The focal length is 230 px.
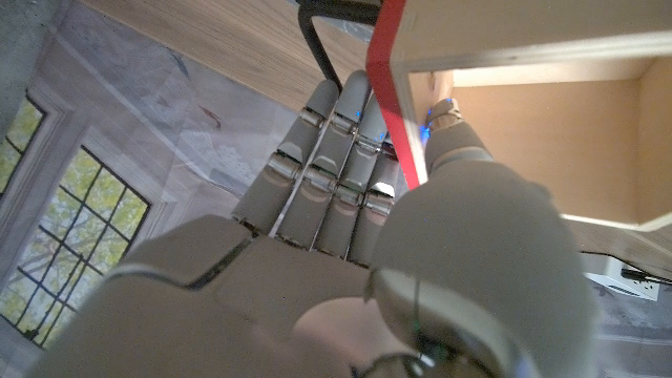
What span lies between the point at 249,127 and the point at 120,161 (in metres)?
0.239

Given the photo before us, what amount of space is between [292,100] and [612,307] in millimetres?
883

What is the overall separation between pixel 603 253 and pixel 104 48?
1.104 m

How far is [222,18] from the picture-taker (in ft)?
1.057

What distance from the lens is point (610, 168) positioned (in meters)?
0.130

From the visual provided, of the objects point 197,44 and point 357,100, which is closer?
point 357,100

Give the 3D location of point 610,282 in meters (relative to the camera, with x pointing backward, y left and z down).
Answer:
(-0.524, -0.607, 0.178)

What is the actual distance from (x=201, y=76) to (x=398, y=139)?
0.521 meters

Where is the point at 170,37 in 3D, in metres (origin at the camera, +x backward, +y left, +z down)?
(-0.429, 0.311, -0.272)

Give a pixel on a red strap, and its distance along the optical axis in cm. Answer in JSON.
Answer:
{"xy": [393, 100], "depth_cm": 8.7}

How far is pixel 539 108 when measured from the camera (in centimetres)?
15.6

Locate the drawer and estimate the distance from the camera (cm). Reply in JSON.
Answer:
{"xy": [546, 116], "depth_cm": 15.2}

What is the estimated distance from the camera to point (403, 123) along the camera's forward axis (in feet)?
0.315

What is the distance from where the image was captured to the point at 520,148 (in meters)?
0.153

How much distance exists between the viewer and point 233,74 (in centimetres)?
45.6

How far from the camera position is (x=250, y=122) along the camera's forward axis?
1.572 feet

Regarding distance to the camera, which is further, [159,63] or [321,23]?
[159,63]

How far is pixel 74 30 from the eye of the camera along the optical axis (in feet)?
1.483
